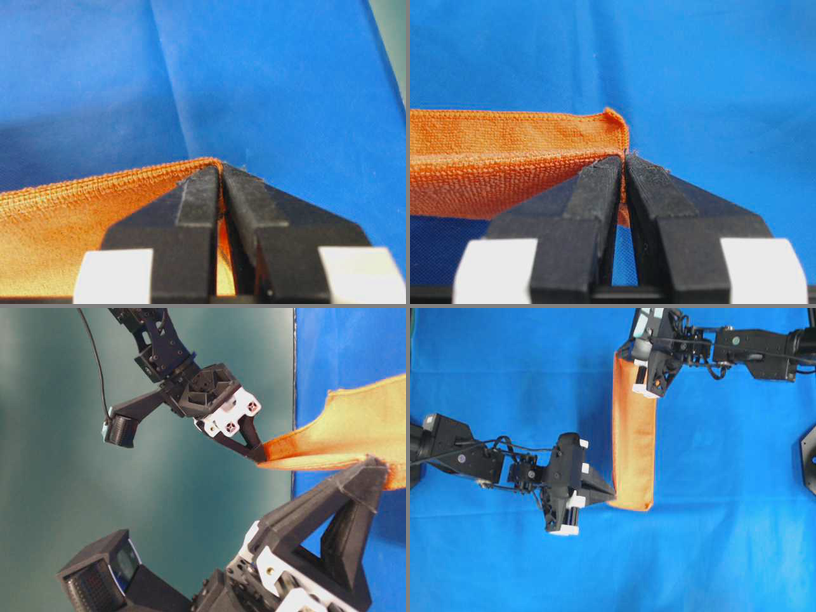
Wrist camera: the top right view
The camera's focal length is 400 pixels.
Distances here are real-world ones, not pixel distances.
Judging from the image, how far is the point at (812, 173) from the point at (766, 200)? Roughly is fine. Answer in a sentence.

My estimate is 0.04 meters.

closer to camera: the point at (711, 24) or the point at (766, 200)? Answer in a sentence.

The point at (766, 200) is nearer the lens.

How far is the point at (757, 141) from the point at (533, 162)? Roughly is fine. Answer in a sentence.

That's roughly 0.18 meters.

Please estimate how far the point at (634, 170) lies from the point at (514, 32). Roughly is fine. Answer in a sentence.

It's about 0.21 meters.

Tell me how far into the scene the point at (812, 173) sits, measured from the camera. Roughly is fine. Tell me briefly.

0.27 meters, roughly.

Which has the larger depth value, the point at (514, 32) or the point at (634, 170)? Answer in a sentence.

The point at (514, 32) is further.

